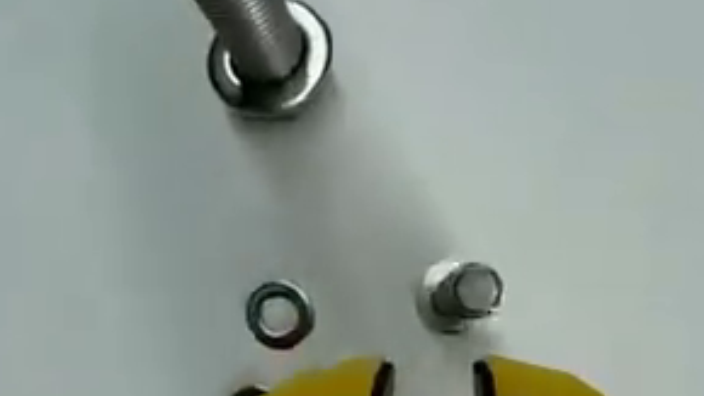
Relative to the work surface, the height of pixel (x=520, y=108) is zero centimetres.
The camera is fifteen centimetres above the work surface.
